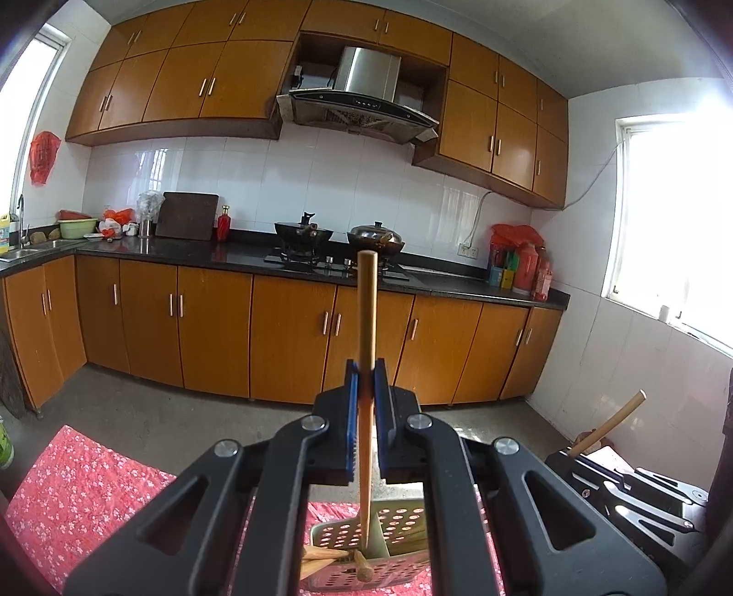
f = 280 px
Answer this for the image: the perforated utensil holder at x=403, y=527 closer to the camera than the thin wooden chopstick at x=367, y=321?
nope

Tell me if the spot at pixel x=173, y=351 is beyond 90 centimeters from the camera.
yep

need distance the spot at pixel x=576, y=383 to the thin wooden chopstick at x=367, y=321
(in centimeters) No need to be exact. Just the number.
198

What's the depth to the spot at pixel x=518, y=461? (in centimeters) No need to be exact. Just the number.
6

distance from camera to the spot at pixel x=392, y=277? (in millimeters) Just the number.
1429

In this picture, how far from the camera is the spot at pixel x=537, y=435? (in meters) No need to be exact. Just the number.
1.41

